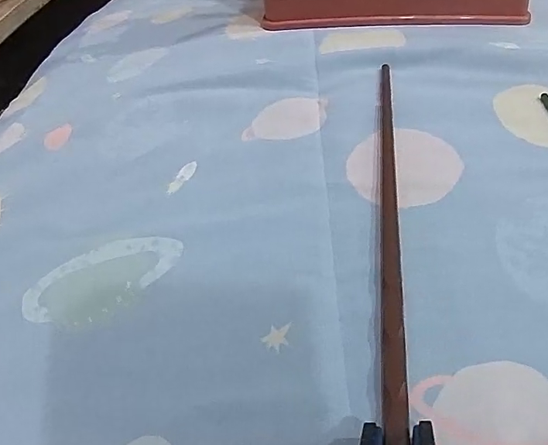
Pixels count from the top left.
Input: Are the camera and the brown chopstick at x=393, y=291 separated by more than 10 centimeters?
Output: yes
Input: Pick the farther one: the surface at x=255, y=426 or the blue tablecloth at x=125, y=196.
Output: blue tablecloth at x=125, y=196
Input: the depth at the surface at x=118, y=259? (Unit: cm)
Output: 18.7
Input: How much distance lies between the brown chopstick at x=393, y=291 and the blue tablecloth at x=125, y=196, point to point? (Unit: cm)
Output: 13.1
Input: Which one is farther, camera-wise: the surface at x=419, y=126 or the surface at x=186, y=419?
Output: surface at x=419, y=126
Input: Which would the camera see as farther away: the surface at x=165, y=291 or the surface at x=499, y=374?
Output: surface at x=165, y=291
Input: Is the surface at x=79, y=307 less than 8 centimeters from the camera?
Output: no
